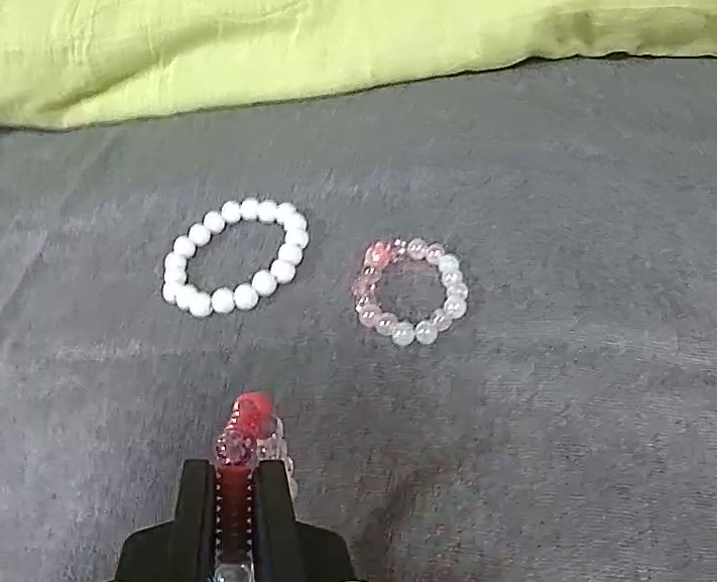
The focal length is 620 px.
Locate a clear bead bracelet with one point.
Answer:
[251,442]

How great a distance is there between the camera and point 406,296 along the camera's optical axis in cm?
22.7

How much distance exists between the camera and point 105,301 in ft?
0.835

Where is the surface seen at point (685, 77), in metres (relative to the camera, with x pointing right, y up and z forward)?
(0.193, 0.120, 0.306)

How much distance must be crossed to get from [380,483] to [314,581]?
0.101 metres

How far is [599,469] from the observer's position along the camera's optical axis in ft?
0.557

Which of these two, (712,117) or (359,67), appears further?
(359,67)

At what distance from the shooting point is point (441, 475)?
0.580 feet

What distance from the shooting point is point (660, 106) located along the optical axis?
0.289m

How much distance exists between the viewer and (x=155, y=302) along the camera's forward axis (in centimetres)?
24.8

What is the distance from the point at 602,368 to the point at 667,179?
0.110 meters

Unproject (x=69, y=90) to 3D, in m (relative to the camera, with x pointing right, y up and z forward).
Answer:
(-0.187, 0.137, 0.365)

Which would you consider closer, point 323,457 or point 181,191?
point 323,457

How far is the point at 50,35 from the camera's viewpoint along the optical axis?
343mm

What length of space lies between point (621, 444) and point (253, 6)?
1.014ft

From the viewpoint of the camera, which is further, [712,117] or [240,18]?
[240,18]

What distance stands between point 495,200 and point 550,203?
0.023m

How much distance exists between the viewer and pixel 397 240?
24.1 cm
